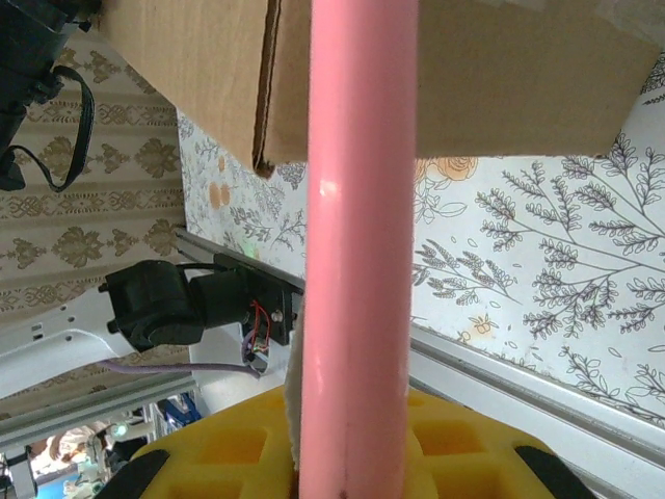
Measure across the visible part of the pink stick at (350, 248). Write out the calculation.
Real size ≈ 1.3 cm
Edge pixels: (308, 248), (411, 250)
Size in the image = √((411 - 308)² + (250 - 248)²) = 103 px
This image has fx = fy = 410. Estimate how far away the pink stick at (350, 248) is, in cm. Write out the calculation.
Distance from the camera = focal length · real size / size in the image = 410 · 1.3 / 103 = 5.2 cm
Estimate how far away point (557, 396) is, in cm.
20.7
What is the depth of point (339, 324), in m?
0.05
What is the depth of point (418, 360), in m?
0.28
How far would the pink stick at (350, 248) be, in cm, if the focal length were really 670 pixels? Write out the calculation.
Distance from the camera = focal length · real size / size in the image = 670 · 1.3 / 103 = 8.5 cm
